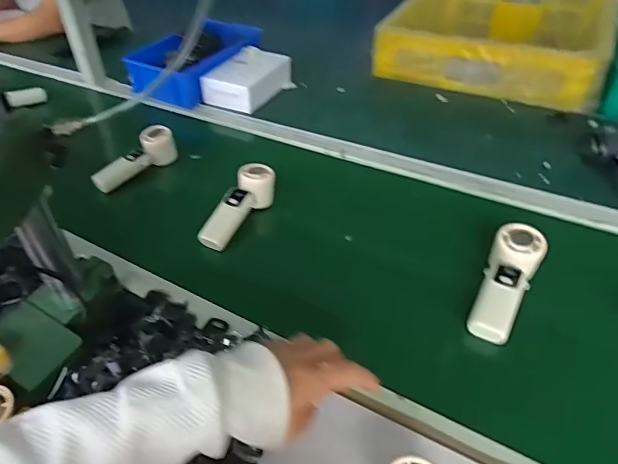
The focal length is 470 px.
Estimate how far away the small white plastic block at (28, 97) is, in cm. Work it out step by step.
Edges: (4, 100), (47, 94)
Actual span ≈ 10.4 cm
Apparent span = √((47 - 4)² + (100 - 94)²) = 43 px
Distance from the camera = focal length × actual span / apparent span = 470 × 10.4 / 43 = 113.7 cm
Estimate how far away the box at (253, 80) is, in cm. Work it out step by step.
Edges: (207, 105), (288, 56)
Actual span ≈ 21.4 cm
Apparent span = √((288 - 207)² + (105 - 56)²) = 95 px
Distance from the camera = focal length × actual span / apparent span = 470 × 21.4 / 95 = 105.9 cm
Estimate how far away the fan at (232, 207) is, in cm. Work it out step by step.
Edges: (268, 166), (215, 250)
Actual span ≈ 15.7 cm
Apparent span = √((268 - 215)² + (250 - 166)²) = 99 px
Distance from the camera = focal length × actual span / apparent span = 470 × 15.7 / 99 = 74.5 cm
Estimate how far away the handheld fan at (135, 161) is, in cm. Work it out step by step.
Edges: (90, 177), (174, 138)
Actual span ≈ 16.9 cm
Apparent span = √((174 - 90)² + (177 - 138)²) = 93 px
Distance from the camera = focal length × actual span / apparent span = 470 × 16.9 / 93 = 85.4 cm
